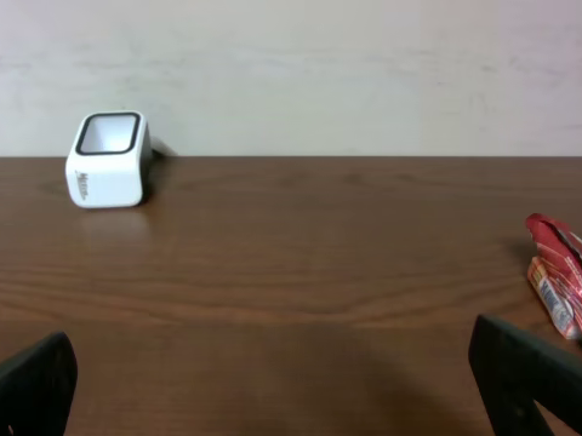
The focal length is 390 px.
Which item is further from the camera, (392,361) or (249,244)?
(249,244)

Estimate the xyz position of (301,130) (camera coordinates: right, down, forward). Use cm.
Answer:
(1.4, -13.1, 58.8)

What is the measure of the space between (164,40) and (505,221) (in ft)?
1.586

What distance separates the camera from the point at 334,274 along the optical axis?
37.7 centimetres

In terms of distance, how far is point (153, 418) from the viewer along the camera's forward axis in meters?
0.249

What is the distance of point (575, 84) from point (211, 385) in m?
0.612

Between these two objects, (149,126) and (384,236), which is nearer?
(384,236)

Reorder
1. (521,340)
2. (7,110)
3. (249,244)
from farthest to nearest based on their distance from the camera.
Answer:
1. (7,110)
2. (249,244)
3. (521,340)

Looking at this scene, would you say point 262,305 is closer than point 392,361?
No

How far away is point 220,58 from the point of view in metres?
0.531

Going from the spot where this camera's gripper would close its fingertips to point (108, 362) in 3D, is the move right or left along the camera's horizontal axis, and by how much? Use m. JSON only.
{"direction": "left", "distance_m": 0.129}

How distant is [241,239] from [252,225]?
2.9 centimetres

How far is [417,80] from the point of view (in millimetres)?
555

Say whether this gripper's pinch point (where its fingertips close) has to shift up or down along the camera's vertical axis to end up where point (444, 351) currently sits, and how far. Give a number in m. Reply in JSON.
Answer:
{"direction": "down", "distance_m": 0.066}

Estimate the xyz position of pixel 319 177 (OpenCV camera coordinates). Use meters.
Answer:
(0.039, -0.057, 0.555)

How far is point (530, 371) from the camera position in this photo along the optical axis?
0.257 feet

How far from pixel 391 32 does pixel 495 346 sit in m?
0.517

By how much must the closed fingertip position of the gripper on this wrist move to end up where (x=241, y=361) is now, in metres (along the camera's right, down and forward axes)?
(-0.029, 0.072, 0.194)

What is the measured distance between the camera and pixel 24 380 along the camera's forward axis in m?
0.073

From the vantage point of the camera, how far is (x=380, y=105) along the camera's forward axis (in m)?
0.572

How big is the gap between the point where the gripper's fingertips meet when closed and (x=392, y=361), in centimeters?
22.7

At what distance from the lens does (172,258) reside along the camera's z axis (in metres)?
0.391

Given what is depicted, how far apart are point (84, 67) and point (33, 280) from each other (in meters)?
0.328

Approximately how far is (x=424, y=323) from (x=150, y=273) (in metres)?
0.249

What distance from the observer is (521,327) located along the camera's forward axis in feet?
1.069

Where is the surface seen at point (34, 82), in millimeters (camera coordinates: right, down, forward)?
(-372, -196, 540)

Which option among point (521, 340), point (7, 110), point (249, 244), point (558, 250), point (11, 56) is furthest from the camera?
point (7, 110)
